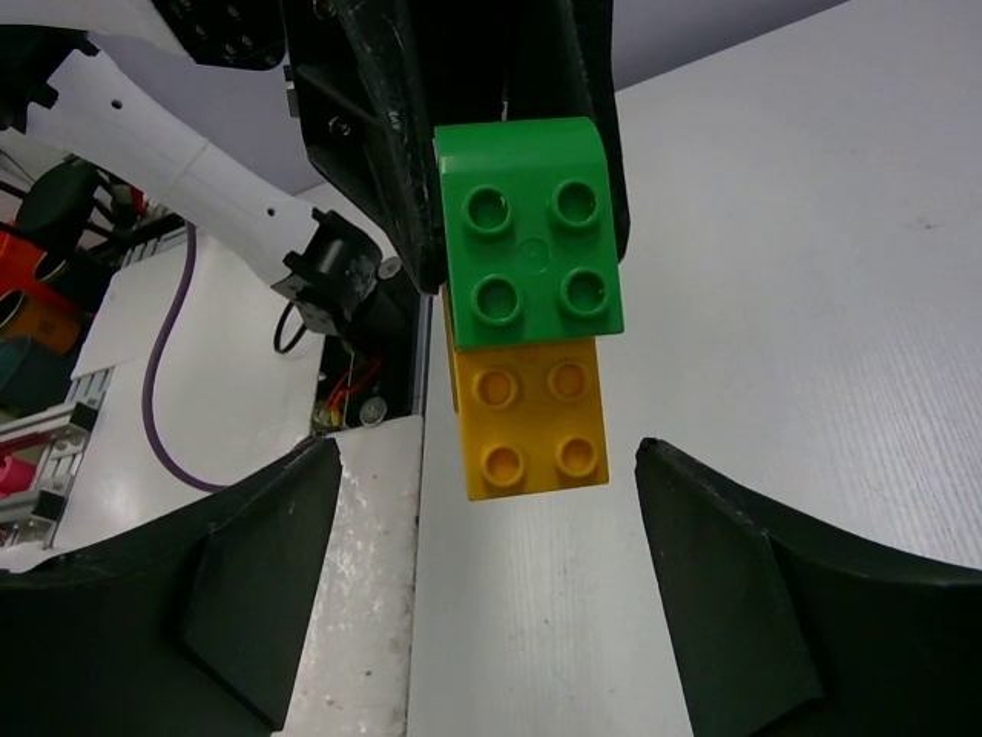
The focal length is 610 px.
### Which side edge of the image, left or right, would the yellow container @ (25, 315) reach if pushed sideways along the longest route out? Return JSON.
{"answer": "right"}

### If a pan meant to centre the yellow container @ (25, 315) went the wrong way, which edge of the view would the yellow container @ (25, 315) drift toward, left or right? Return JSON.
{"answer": "left"}

